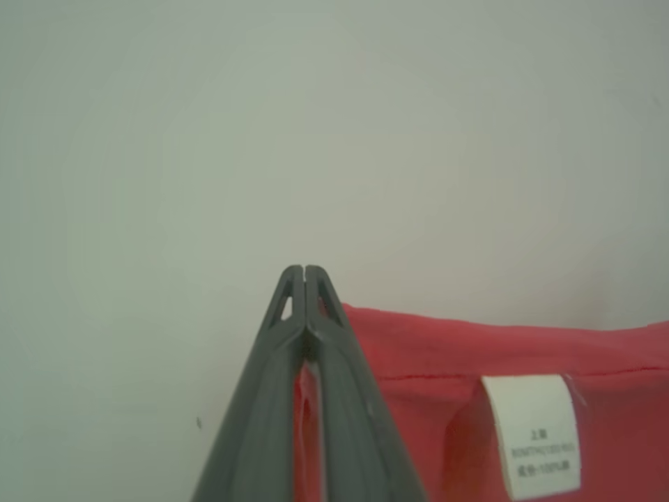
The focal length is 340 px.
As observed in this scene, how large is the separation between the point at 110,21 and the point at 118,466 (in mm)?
270

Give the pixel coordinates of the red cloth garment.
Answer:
[541,348]

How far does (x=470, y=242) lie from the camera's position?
409mm

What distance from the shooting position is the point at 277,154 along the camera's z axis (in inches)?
8.77

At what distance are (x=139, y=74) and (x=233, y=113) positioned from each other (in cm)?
5.7

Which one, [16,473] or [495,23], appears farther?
[495,23]

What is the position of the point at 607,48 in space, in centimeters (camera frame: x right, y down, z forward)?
(26.4, -19.7, 35.1)

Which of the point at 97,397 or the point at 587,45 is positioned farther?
the point at 587,45

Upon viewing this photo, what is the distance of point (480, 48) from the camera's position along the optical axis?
278 millimetres

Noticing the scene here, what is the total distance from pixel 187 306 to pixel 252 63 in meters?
0.16

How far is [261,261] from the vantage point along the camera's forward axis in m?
0.23

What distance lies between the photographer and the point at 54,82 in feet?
0.53

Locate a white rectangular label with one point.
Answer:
(534, 436)

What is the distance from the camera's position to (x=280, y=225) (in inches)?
9.05

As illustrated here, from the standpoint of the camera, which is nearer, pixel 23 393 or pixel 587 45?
pixel 23 393

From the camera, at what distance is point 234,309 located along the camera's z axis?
8.65 inches

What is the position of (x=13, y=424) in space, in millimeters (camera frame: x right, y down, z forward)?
(-187, 102, 164)

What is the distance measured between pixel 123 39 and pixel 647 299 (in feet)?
2.43

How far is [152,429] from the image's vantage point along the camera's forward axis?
202mm
